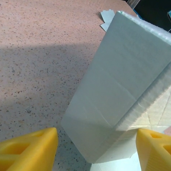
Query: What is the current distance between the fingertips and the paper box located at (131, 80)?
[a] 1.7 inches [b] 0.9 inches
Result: a
